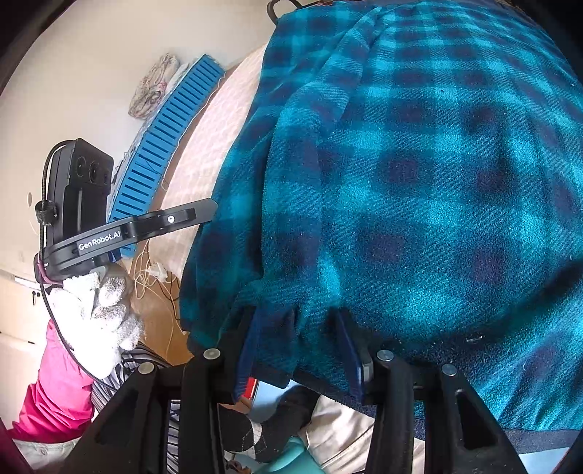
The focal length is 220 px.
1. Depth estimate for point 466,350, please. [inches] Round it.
About 3 inches from the camera.
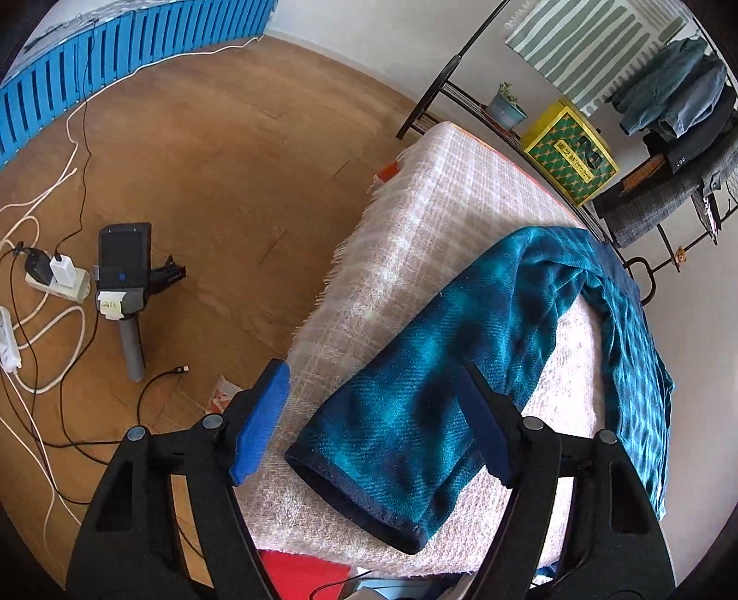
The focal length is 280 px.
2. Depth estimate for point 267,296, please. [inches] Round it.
About 18 inches from the camera.
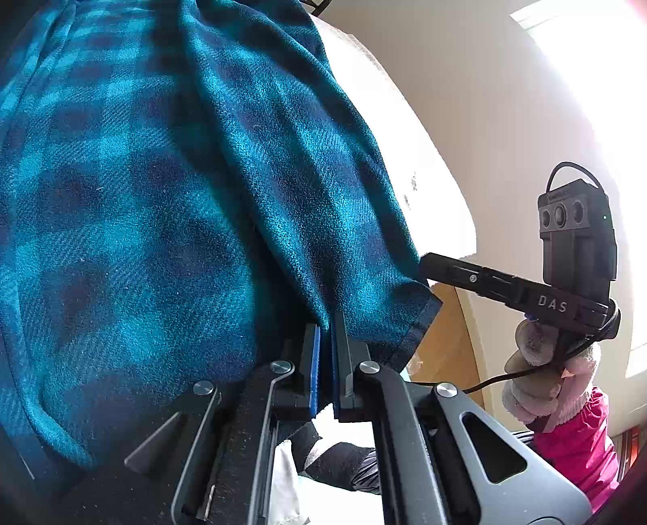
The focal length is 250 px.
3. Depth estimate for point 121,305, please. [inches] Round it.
About 4 inches from the camera.
